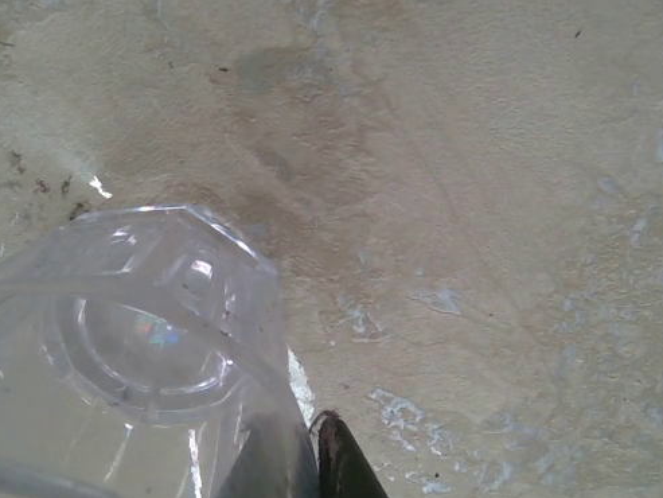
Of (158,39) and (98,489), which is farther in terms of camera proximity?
(98,489)

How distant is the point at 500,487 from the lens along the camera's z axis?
167 mm

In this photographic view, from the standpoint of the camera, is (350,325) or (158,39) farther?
(350,325)

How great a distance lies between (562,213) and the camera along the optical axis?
0.472ft

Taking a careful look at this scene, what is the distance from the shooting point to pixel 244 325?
0.14m

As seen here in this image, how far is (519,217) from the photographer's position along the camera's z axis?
0.468ft

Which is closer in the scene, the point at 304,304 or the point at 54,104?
the point at 54,104

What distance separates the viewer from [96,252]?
0.427 feet

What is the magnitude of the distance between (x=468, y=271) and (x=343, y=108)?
55 mm

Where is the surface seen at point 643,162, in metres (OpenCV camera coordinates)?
(0.081, -0.022, 0.143)

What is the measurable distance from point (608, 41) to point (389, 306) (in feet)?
0.28

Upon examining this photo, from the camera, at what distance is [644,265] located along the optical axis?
0.495 feet

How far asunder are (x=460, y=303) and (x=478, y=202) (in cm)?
2.8

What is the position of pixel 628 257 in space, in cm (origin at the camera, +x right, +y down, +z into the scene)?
(8.1, 0.3, 15.0)

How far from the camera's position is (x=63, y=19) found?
117mm

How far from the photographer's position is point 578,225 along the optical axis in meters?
0.14

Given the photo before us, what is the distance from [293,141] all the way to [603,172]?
0.08m
